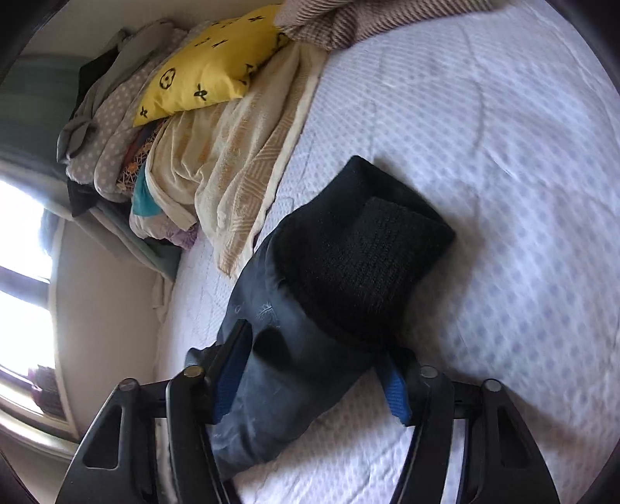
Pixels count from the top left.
**As seen in the photo, which lies farther from the camera: the point at column 358, row 266 or the point at column 386, row 107?**
The point at column 386, row 107

**How much farther off is the point at column 185, row 306 than the point at column 353, row 389?**
Roughly 40.3 cm

**Compare the point at column 262, row 321 with the point at column 427, row 254: which one is closer to the camera?**
The point at column 427, row 254

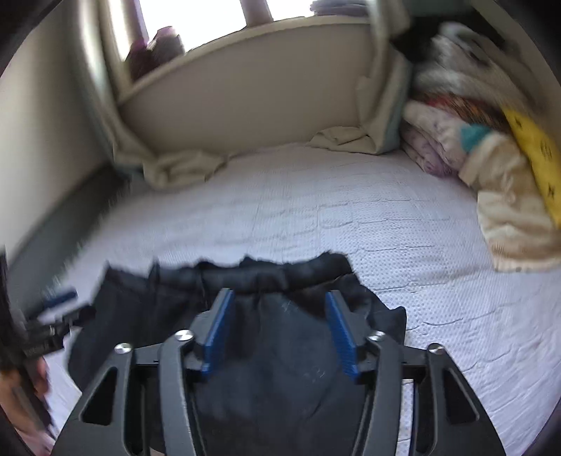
**How much farther off is the point at column 236, row 80 than the point at column 428, row 191?**
Roughly 26.1 cm

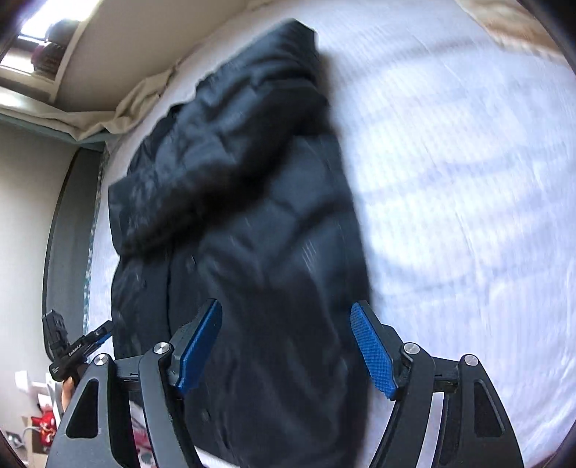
**How much farther off is the point at column 211, row 86 than the point at column 245, row 161?**
Roughly 3.5 cm

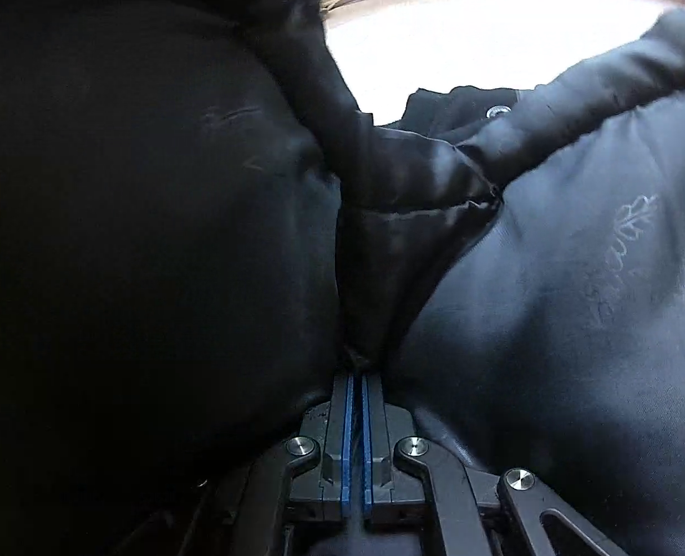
**How much farther off is the point at column 524, row 72 than the point at column 280, row 468?**
Roughly 13.5 cm

